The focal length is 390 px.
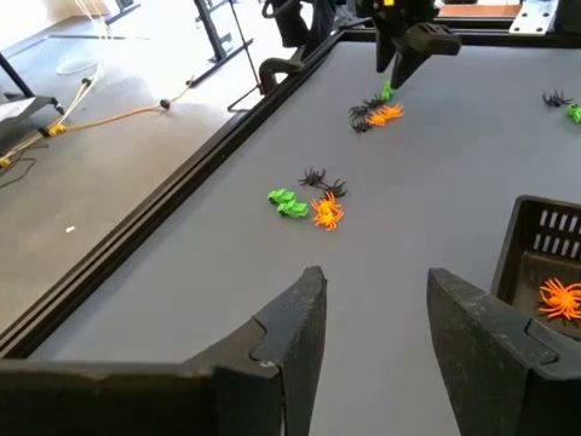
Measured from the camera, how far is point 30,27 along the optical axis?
421.7 cm

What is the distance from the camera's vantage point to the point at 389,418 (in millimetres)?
254

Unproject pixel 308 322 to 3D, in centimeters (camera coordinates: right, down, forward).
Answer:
(0.4, 2.1, 7.8)

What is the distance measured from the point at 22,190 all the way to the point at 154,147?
79.6 centimetres

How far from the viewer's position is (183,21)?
3882 mm

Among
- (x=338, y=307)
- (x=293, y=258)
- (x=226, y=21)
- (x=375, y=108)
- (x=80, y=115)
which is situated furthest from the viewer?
(x=226, y=21)

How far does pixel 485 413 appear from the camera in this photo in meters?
0.07

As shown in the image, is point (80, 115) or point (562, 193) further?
point (80, 115)

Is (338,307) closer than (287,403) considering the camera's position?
No

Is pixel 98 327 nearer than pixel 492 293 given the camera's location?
No

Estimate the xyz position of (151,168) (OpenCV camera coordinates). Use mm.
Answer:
(-756, -270, 2250)

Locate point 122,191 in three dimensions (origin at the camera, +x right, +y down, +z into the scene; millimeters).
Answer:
(-876, -137, 2165)

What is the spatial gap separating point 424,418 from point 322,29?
2.158 feet

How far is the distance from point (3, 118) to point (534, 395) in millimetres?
3648

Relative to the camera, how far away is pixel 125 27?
13.860 feet

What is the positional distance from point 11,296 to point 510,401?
215.3cm

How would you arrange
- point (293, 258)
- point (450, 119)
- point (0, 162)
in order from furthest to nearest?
point (0, 162), point (450, 119), point (293, 258)

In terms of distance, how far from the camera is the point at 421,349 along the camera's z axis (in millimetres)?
281

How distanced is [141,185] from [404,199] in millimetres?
1986

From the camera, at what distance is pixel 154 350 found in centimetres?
34.4

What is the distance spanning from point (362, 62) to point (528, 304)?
0.48 meters

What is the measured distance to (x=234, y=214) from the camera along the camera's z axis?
447 millimetres

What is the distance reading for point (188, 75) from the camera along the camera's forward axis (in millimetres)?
3037
